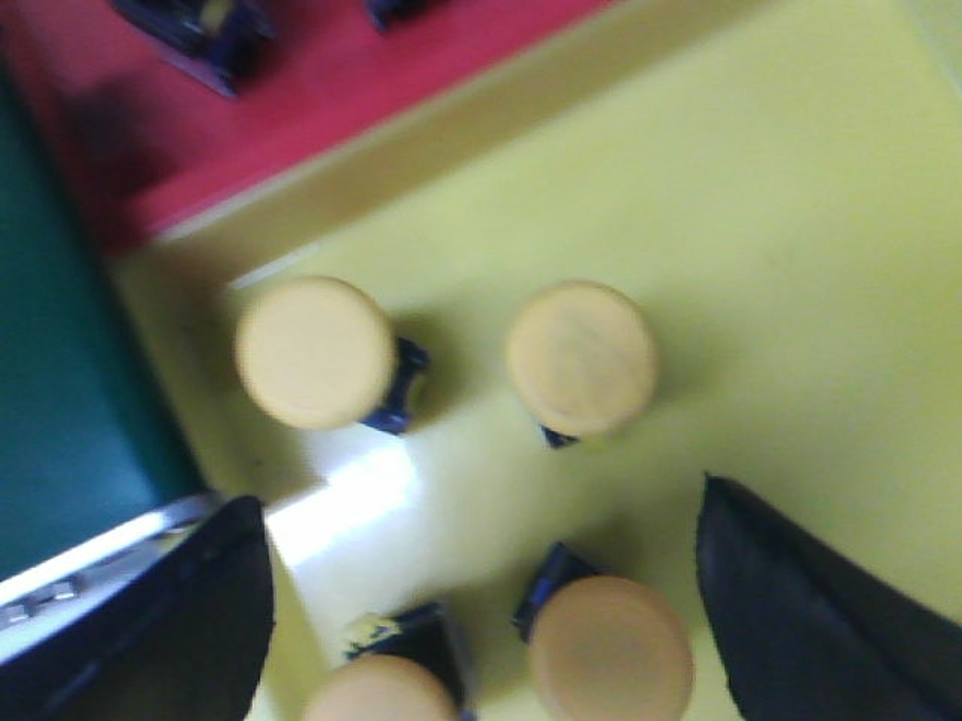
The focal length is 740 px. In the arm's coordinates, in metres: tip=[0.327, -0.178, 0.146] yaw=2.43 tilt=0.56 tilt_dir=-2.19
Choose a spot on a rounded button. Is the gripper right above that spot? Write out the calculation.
Rounded button: at (609, 652)
Going straight down, the gripper lands at: (516, 516)
Error right in the picture ≈ 0.021 m
Error up in the picture ≈ -0.028 m
Picture right, in the arm's axes = (cos(yaw), sin(yaw)) = (cos(2.43), sin(2.43)) = (-0.757, 0.653)
Picture up, in the arm's axes = (-sin(yaw), cos(yaw)) = (-0.653, -0.757)
Move = error right × picture right + error up × picture up = 0.021 × (-0.757, 0.653) + (-0.028) × (-0.653, -0.757) = (0.002, 0.035) m
Target = tip + move = (0.327, -0.178) + (0.002, 0.035) = (0.329, -0.143) m
Distance to move = √(0.002² + 0.035²) = 0.035 m
Lined up (within 0.02 m)? 0.035 ≥ 0.02, so no
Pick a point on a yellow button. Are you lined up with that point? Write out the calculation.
Yellow button: at (316, 352)
Going straight down, the gripper lands at: (516, 516)
Error right in the picture ≈ -0.046 m
Error up in the picture ≈ 0.042 m
Picture right, in the arm's axes = (cos(yaw), sin(yaw)) = (cos(2.43), sin(2.43)) = (-0.757, 0.653)
Picture up, in the arm's axes = (-sin(yaw), cos(yaw)) = (-0.653, -0.757)
Move = error right × picture right + error up × picture up = -0.046 × (-0.757, 0.653) + 0.042 × (-0.653, -0.757) = (0.007, -0.062) m
Target = tip + move = (0.327, -0.178) + (0.007, -0.062) = (0.334, -0.240) m
Distance to move = √(0.007² + (-0.062)²) = 0.062 m
Lined up (within 0.02 m)? 0.062 ≥ 0.02, so no
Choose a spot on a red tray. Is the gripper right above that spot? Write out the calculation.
Red tray: at (172, 149)
Going straight down, the gripper lands at: (516, 516)
Error right in the picture ≈ -0.121 m
Error up in the picture ≈ 0.132 m
Picture right, in the arm's axes = (cos(yaw), sin(yaw)) = (cos(2.43), sin(2.43)) = (-0.757, 0.653)
Picture up, in the arm's axes = (-sin(yaw), cos(yaw)) = (-0.653, -0.757)
Move = error right × picture right + error up × picture up = -0.121 × (-0.757, 0.653) + 0.132 × (-0.653, -0.757) = (0.005, -0.179) m
Target = tip + move = (0.327, -0.178) + (0.005, -0.179) = (0.332, -0.357) m
Distance to move = √(0.005² + (-0.179)²) = 0.179 m
Lined up (within 0.02 m)? 0.179 ≥ 0.02, so no
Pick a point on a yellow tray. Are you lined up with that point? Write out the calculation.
Yellow tray: at (743, 164)
Going straight down, the gripper lands at: (516, 516)
Error right in the picture ≈ 0.083 m
Error up in the picture ≈ 0.120 m
Picture right, in the arm's axes = (cos(yaw), sin(yaw)) = (cos(2.43), sin(2.43)) = (-0.757, 0.653)
Picture up, in the arm's axes = (-sin(yaw), cos(yaw)) = (-0.653, -0.757)
Move = error right × picture right + error up × picture up = 0.083 × (-0.757, 0.653) + 0.120 × (-0.653, -0.757) = (-0.141, -0.037) m
Target = tip + move = (0.327, -0.178) + (-0.141, -0.037) = (0.186, -0.215) m
Distance to move = √((-0.141)² + (-0.037)²) = 0.146 m
Lined up (within 0.02 m)? 0.146 ≥ 0.02, so no
